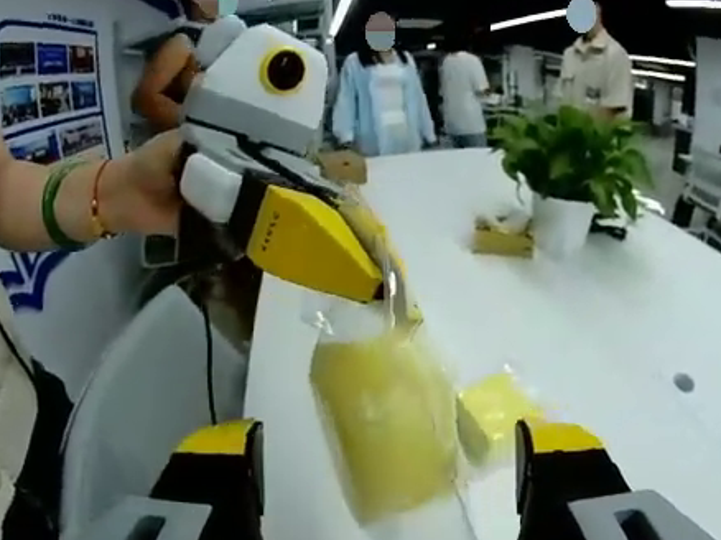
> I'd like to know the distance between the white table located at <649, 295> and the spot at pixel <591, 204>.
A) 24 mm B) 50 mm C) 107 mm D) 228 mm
D
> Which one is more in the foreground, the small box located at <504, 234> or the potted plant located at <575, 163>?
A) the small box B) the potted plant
B
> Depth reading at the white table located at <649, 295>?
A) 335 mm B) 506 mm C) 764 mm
B
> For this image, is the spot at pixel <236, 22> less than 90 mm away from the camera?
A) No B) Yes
A
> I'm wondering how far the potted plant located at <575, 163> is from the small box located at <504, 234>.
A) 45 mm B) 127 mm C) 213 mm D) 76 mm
C
